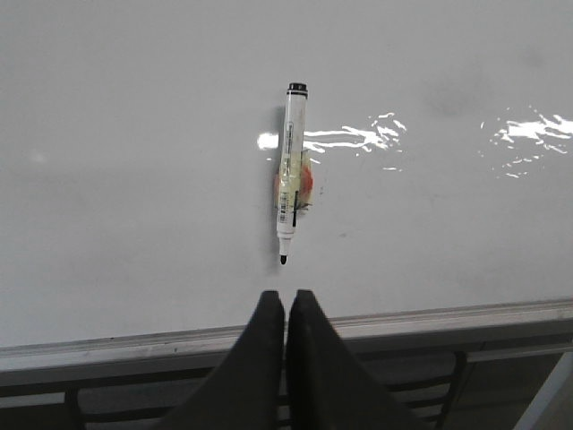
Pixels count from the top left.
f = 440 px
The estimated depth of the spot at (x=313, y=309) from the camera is 10.2 cm.
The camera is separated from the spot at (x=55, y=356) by 33.7 cm.
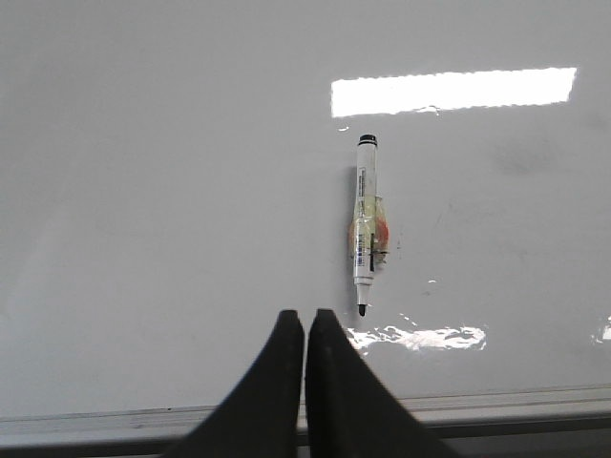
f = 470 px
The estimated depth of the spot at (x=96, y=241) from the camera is 35.5 cm.
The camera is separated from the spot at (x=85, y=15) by 43.6 cm.
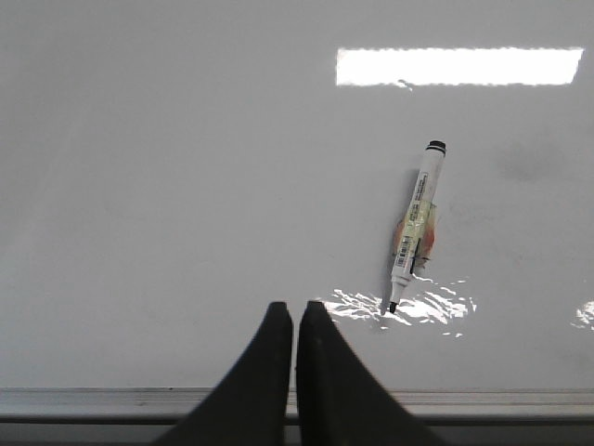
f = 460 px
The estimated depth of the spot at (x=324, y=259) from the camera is 36.0 cm.
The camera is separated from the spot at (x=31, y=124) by 38.7 cm.
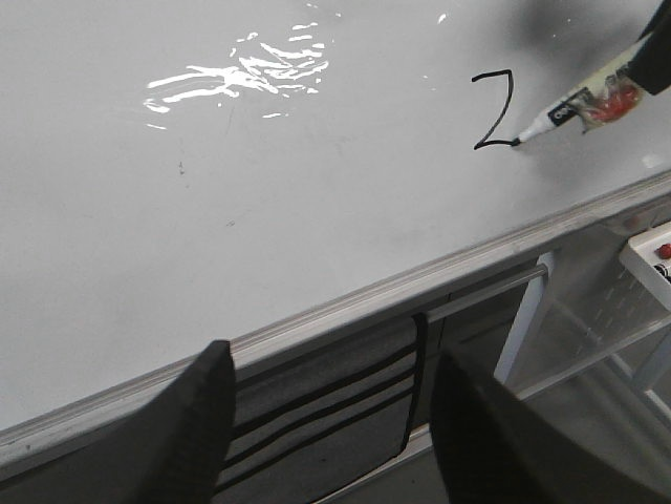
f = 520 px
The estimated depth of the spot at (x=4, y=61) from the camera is 24.5 cm.
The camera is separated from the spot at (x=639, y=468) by 106.0 cm.
